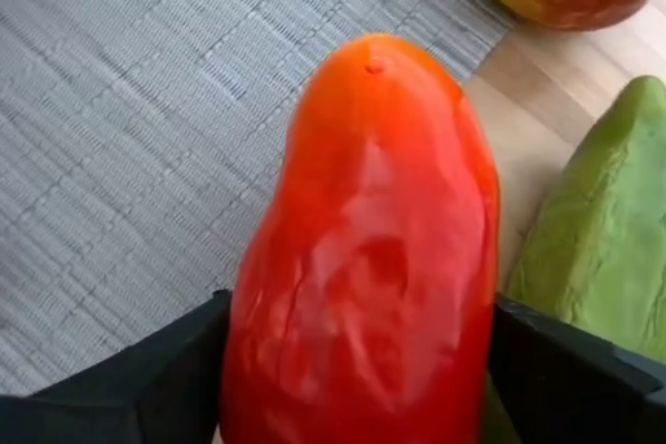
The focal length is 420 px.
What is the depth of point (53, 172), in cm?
12.5
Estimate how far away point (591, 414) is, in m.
0.068
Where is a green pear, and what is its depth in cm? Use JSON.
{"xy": [618, 246], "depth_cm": 10.6}
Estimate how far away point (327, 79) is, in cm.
8.8
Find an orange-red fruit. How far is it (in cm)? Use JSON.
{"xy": [365, 259], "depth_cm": 7.5}
